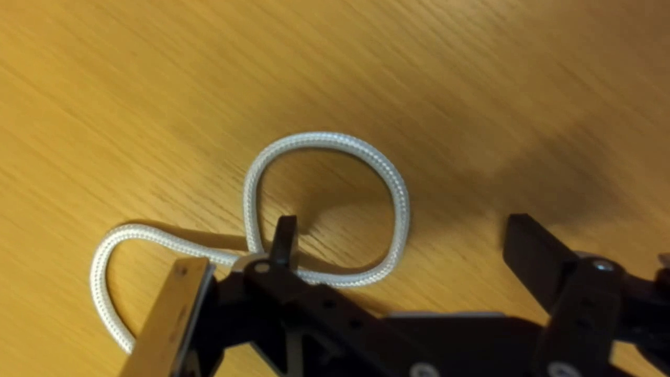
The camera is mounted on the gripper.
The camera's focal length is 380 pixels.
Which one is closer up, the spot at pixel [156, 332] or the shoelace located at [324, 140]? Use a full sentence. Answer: Between the shoelace located at [324, 140] and the spot at pixel [156, 332], the nearer to the camera turns out to be the spot at pixel [156, 332].
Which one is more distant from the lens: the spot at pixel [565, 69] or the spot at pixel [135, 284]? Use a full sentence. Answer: Of the spot at pixel [565, 69] and the spot at pixel [135, 284], the one with the larger depth is the spot at pixel [135, 284].
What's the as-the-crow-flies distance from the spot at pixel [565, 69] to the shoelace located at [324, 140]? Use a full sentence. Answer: From the spot at pixel [565, 69] to the shoelace located at [324, 140] it is 9.5 centimeters.
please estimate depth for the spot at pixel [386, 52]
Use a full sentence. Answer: The spot at pixel [386, 52] appears at a camera distance of 14.8 centimeters.
